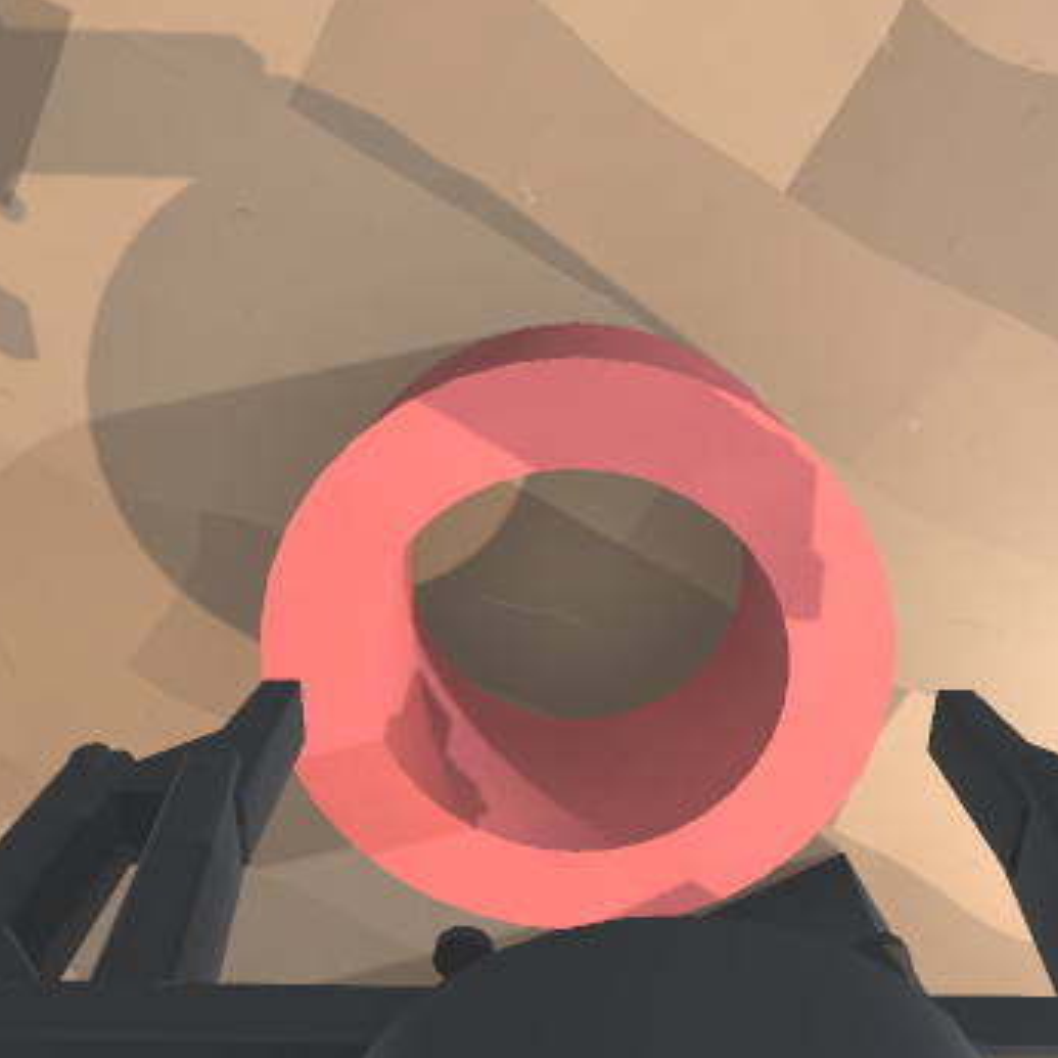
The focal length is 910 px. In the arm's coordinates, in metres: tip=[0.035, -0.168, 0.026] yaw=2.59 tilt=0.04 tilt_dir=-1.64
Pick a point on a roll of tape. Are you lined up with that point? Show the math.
Roll of tape: at (584, 783)
Going straight down, the gripper lands at: (605, 558)
Offset right in the picture ≈ -0.004 m
Offset up in the picture ≈ -0.041 m
Picture right, in the arm's axes = (cos(yaw), sin(yaw)) = (cos(2.59), sin(2.59)) = (-0.852, 0.524)
Picture up, in the arm's axes = (-sin(yaw), cos(yaw)) = (-0.524, -0.852)
Move = offset right × picture right + offset up × picture up = -0.004 × (-0.852, 0.524) + (-0.041) × (-0.524, -0.852) = (0.025, 0.033) m
New position = tip + move = (0.035, -0.168) + (0.025, 0.033) = (0.060, -0.135) m
Distance to move = √(0.025² + 0.033²) = 0.041 m
Lined up (within 0.02 m)? 0.041 ≥ 0.02, so no
